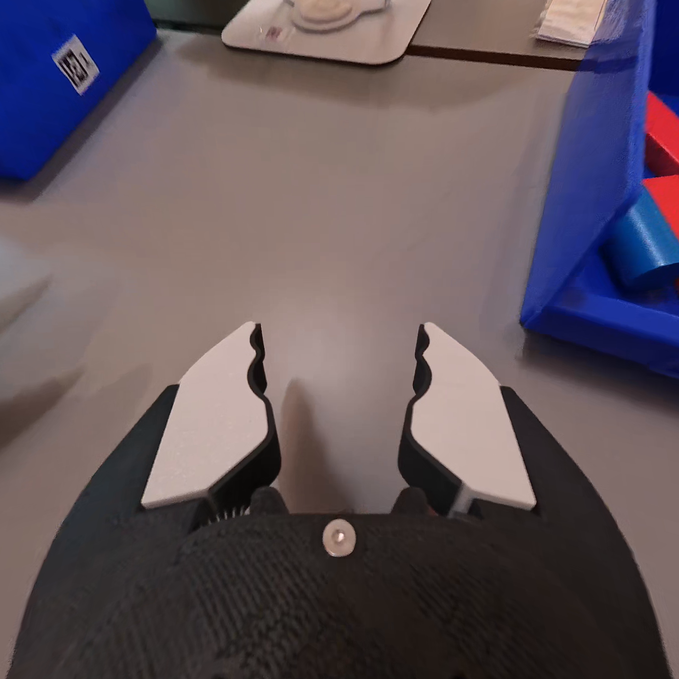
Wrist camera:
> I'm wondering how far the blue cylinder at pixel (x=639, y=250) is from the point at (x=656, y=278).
Approximately 0.8 inches
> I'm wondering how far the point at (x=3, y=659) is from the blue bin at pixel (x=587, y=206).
Approximately 13.9 inches
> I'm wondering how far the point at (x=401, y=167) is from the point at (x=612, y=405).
Approximately 9.1 inches
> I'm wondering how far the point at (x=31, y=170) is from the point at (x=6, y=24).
Approximately 4.2 inches
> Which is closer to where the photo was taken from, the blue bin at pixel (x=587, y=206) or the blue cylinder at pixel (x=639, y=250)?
The blue bin
